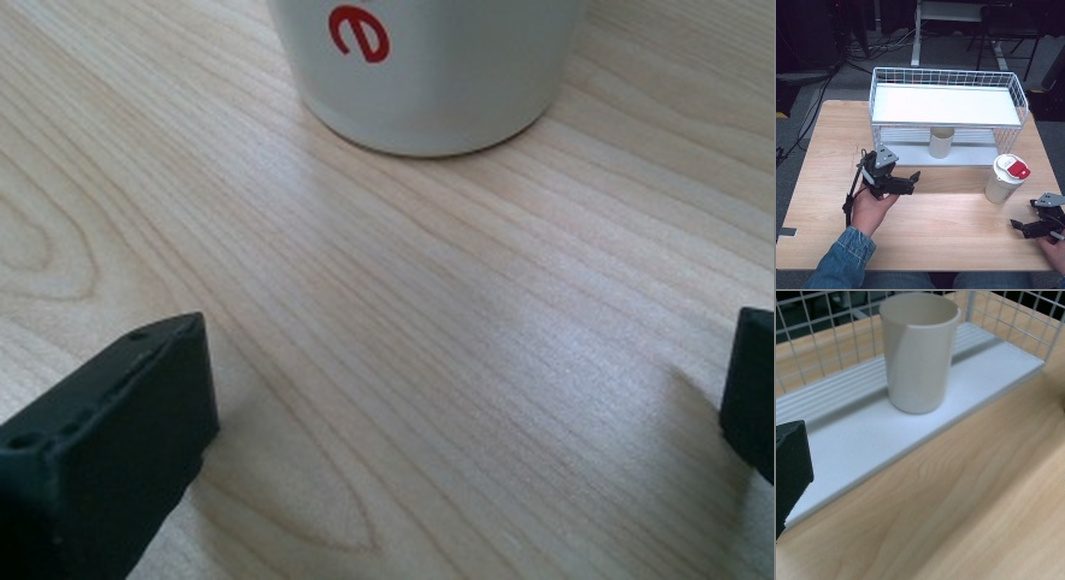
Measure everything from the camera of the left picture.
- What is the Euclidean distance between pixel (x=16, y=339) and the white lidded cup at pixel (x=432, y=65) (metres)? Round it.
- Around 0.09 metres
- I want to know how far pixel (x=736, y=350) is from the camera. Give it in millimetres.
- Around 74 millimetres
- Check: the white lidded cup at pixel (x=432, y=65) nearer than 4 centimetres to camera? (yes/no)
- No
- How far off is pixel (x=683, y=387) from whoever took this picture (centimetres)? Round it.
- Around 9 centimetres
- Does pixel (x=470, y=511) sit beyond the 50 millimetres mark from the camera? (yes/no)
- Yes
